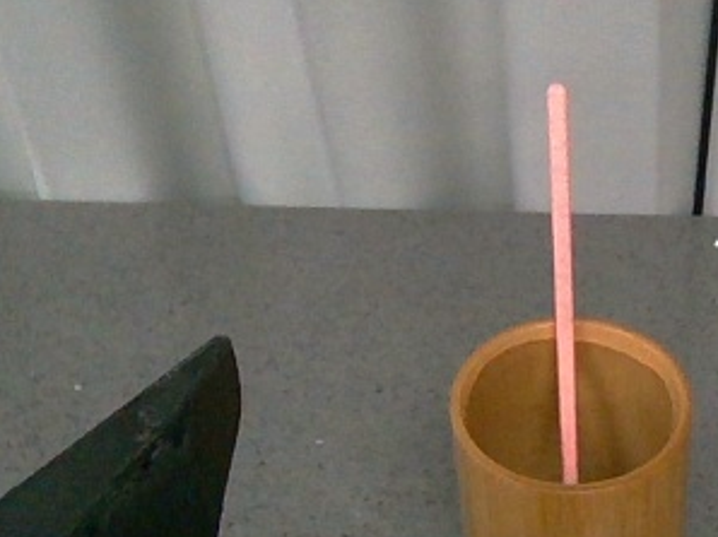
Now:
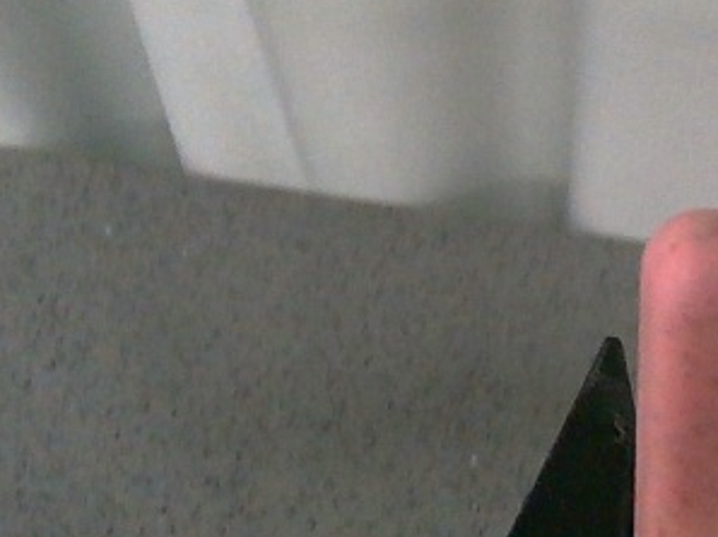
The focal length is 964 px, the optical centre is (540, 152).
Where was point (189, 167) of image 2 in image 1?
[257, 200]
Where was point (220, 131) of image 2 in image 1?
[281, 172]
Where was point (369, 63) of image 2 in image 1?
[380, 104]
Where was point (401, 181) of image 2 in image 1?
[401, 190]
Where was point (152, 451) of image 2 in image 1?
[260, 339]
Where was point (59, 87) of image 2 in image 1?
[166, 164]
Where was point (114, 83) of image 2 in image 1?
[203, 159]
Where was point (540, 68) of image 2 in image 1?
[486, 104]
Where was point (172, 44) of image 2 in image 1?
[253, 111]
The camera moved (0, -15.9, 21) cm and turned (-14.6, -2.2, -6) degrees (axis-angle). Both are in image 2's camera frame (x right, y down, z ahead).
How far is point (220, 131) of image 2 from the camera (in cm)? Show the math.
Match in image 1: (281, 172)
Lens distortion: small
Corrected for the turn = (281, 172) rotated by (14.6, 2.2, 6) degrees = (325, -103)
Shift in y = -103 - 131 = -234 px
Pixels from centre = -103 - 152 = -255 px
Depth = (focal length * move down - pixels from centre * move ahead) / shift = (964 * (-15.9) - (-255) * 21) / (-234) = (-15327.6 - (-5355)) / (-234) = -9972.6 / (-234) = 42.6 cm
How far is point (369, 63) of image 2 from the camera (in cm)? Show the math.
Match in image 1: (380, 104)
Lens distortion: small
Corrected for the turn = (380, 104) rotated by (14.6, 2.2, 6) degrees = (430, -165)
Shift in y = -165 - 63 = -228 px
Pixels from centre = -165 - 152 = -317 px
Depth = (focal length * move down - pixels from centre * move ahead) / shift = (964 * (-15.9) - (-317) * 21) / (-228) = (-15327.6 - (-6657)) / (-228) = -8670.6 / (-228) = 38.0 cm
